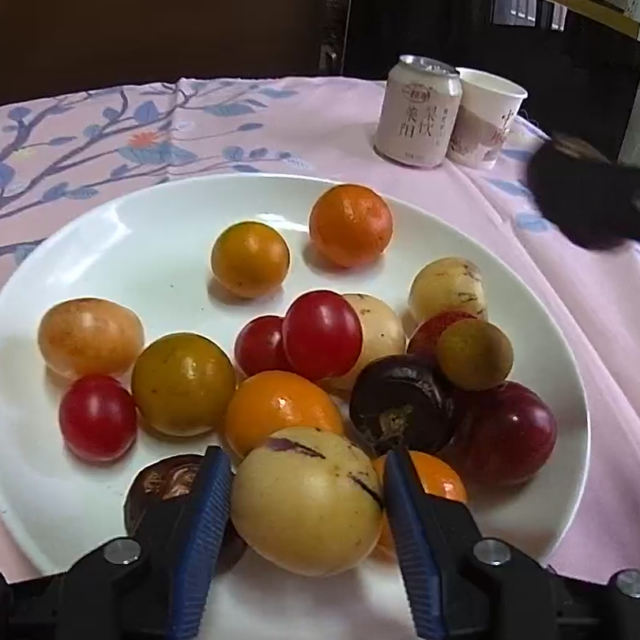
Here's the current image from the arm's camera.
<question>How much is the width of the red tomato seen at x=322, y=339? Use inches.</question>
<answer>1.1</answer>
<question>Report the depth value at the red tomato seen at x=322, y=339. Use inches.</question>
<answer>6.7</answer>
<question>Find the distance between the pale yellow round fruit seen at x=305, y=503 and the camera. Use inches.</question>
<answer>4.2</answer>
